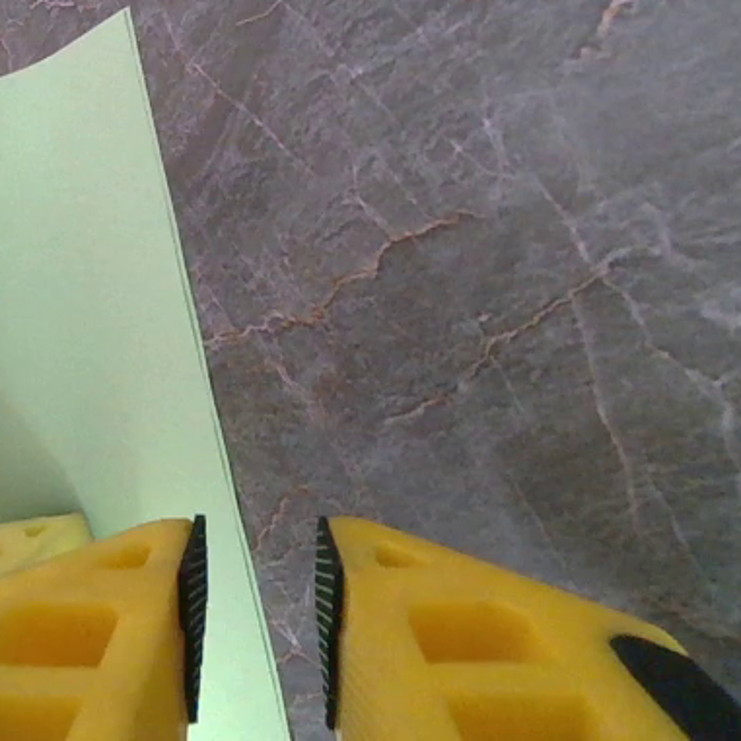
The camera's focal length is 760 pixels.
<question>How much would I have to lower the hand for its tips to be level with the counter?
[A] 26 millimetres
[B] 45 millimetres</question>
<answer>A</answer>
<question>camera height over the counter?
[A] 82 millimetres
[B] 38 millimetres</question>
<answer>A</answer>
